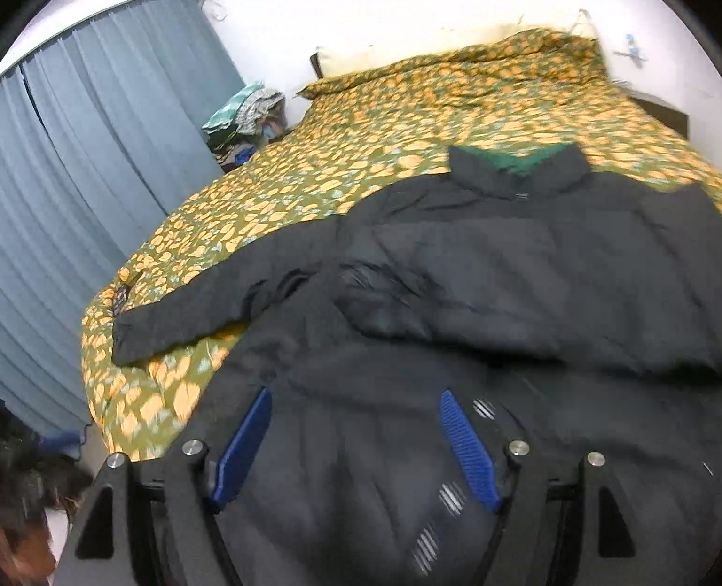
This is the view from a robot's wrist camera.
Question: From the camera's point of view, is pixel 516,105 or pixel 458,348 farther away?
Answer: Pixel 516,105.

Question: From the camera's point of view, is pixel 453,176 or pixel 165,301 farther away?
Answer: Pixel 165,301.

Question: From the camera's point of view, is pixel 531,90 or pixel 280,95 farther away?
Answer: Pixel 280,95.

